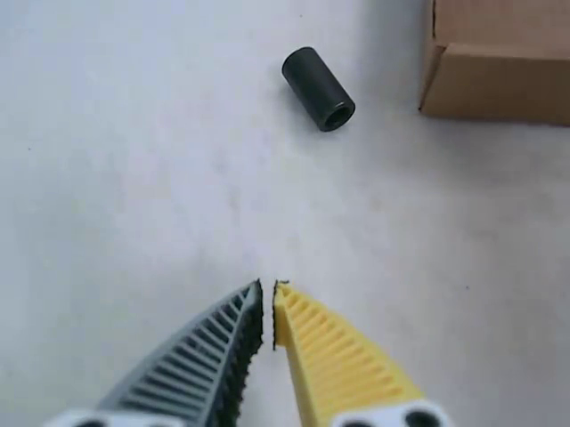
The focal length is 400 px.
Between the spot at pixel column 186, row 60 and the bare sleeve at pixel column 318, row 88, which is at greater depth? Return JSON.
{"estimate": "spot at pixel column 186, row 60"}
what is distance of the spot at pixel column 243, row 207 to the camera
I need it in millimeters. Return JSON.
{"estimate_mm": 177}
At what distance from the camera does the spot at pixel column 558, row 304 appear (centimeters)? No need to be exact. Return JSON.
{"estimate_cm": 15}
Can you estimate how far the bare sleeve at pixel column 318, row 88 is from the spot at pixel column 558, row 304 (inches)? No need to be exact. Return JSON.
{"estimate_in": 5}
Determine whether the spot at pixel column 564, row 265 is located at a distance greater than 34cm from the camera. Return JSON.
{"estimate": false}
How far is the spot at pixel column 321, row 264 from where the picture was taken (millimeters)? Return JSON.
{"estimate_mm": 166}
